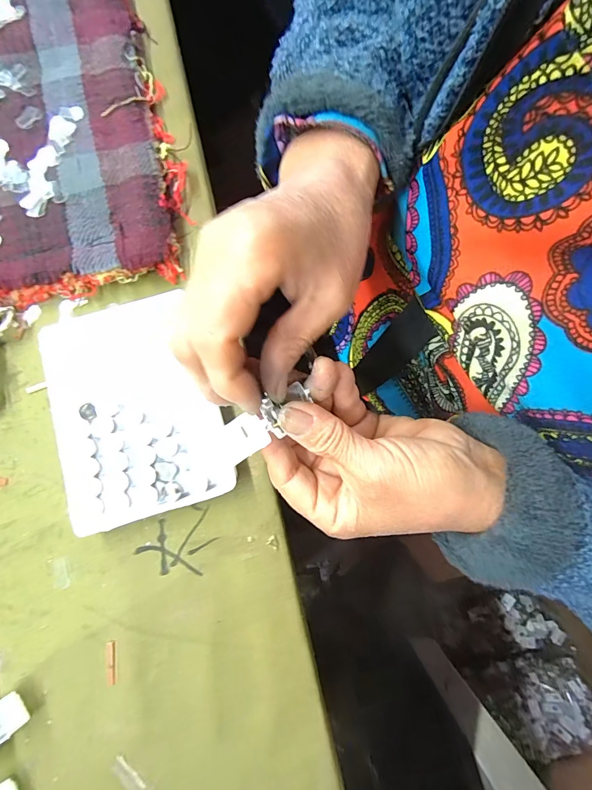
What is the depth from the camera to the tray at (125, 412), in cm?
23.4
